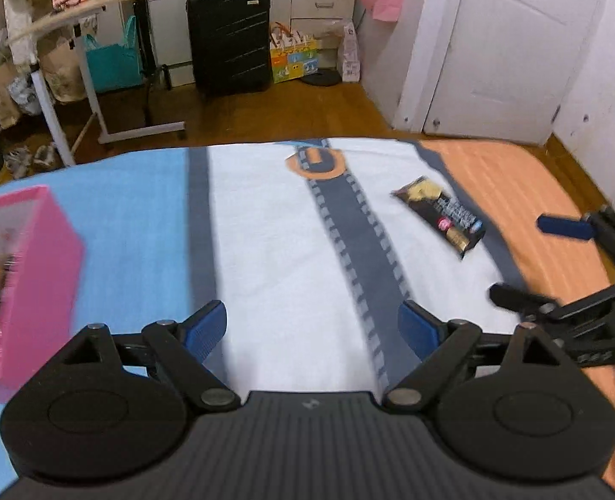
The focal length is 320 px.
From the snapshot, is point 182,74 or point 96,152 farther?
point 182,74

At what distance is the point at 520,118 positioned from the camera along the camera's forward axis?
1.236 m

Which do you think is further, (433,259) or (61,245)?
(433,259)

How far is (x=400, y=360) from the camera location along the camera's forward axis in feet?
0.874

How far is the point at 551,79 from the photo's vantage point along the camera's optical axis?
1.045 metres

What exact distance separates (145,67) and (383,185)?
143.4 cm

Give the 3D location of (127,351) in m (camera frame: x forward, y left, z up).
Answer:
(0.082, 0.054, -0.031)

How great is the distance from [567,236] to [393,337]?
182mm

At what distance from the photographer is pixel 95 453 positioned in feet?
0.133

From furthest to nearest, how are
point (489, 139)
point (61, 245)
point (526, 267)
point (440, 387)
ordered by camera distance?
point (489, 139)
point (526, 267)
point (61, 245)
point (440, 387)

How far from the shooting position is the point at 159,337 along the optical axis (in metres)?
0.085

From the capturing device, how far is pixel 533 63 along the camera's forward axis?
983 mm

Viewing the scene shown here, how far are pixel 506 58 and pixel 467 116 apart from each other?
342 mm

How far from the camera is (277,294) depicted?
310mm

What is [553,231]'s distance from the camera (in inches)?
8.34

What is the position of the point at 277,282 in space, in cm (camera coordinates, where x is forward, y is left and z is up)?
(31.8, 3.0, -3.2)

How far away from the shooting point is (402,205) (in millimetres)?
390

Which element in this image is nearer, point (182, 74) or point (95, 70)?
point (95, 70)

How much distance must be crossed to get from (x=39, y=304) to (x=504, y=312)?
46.3cm

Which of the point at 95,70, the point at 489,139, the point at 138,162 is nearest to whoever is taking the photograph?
the point at 138,162

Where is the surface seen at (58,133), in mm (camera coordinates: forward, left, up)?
(690, 747, 334)

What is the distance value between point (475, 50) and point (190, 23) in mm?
1186

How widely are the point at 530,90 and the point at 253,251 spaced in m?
1.557
